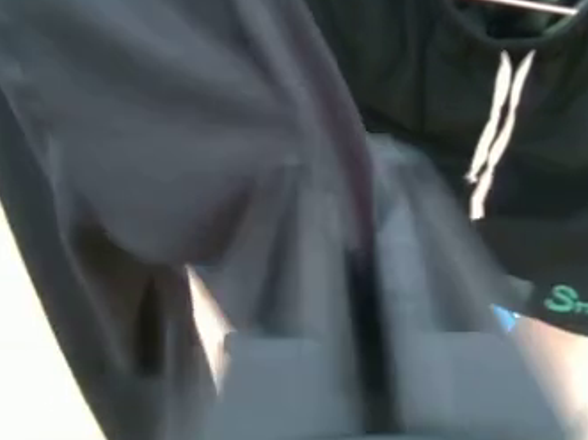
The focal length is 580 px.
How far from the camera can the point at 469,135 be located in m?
0.496

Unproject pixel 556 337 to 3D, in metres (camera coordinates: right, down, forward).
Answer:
(0.324, 0.145, 0.701)

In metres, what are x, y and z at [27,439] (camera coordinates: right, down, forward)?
(-0.460, 0.379, 1.020)

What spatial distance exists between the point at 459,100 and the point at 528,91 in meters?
0.057

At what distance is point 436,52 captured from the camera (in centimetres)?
46.7

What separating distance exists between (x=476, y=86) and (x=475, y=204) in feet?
0.356

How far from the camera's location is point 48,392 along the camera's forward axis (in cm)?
108.3

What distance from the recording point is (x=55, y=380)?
1108mm

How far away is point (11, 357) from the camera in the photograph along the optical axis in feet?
3.726

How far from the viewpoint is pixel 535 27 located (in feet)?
1.539

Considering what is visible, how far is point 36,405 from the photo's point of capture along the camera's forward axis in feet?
3.492

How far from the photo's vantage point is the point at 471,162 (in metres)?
0.512

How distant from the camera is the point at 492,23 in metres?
0.485

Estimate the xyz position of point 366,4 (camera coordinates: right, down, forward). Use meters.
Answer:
(0.062, -0.182, 0.470)

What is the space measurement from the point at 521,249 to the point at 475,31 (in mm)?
252
